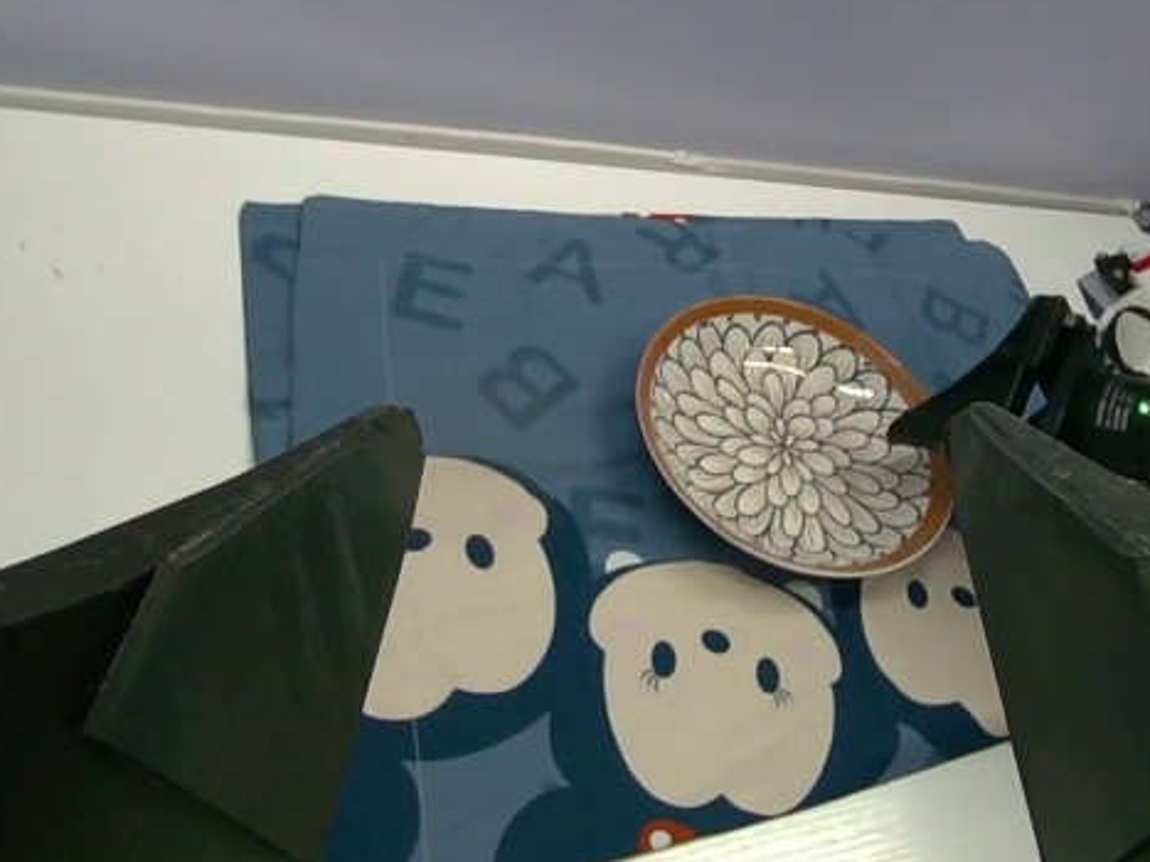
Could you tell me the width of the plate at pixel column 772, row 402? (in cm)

Around 20 cm.

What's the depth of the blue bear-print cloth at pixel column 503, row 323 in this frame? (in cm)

Around 60 cm.

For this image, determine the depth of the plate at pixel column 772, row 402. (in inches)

Around 24 in.

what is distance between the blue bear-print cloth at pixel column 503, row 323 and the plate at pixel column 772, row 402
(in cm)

Around 18 cm.

